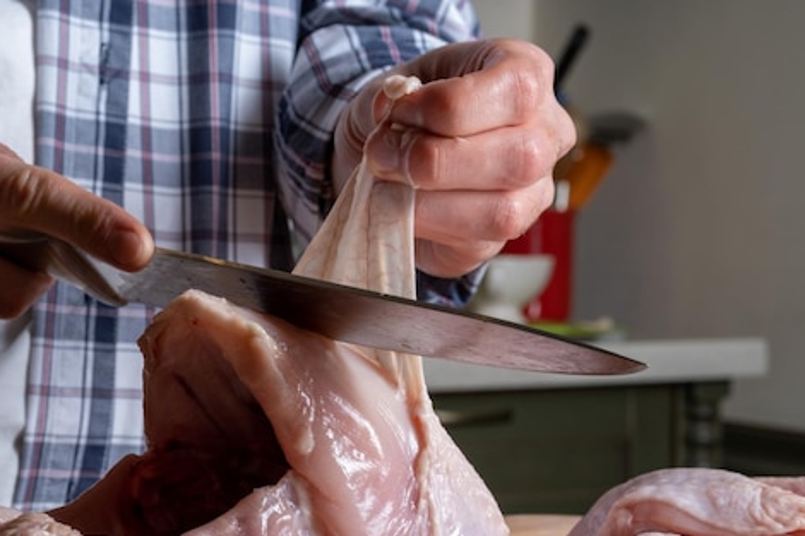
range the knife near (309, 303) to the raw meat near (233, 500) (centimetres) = 9.9
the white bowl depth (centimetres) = 164.5
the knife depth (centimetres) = 84.3
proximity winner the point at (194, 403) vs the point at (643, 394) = point at (194, 403)
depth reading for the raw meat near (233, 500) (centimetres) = 88.6
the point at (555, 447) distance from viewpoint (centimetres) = 150.8
